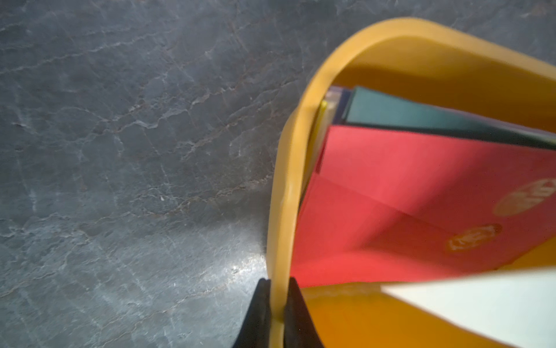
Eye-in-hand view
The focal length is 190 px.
So how far is the dark green envelope at (x=420, y=118) from point (x=200, y=118)? Measure in centimeters. Tell me briefly. The dark green envelope at (x=420, y=118) and point (x=200, y=118) are 11.7 centimeters apart.
Estimate the camera's range to point (x=200, y=118). Measure in centimeters. Tell me briefly. The camera is separated from point (x=200, y=118) by 12.6 centimeters.
What depth would a depth sensor at the camera report for the dark green envelope at (x=420, y=118)? Measure in centimeters. Tell me briefly. Looking through the camera, the dark green envelope at (x=420, y=118) is about 7.3 centimeters away.
Need depth of point (x=416, y=135) from the camera. Measure in centimeters. Tell me briefly. The distance between the lens and point (x=416, y=135) is 7.3 centimeters.
